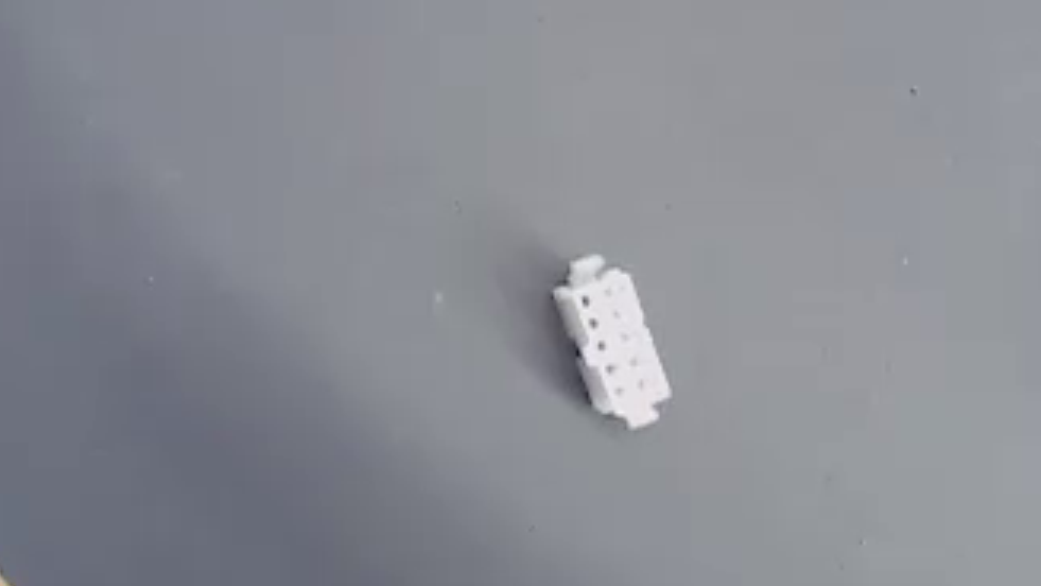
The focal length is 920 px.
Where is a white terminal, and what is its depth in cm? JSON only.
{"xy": [600, 300], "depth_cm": 15.3}
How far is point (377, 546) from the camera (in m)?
0.159
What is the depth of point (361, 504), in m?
0.159
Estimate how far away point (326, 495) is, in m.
0.158
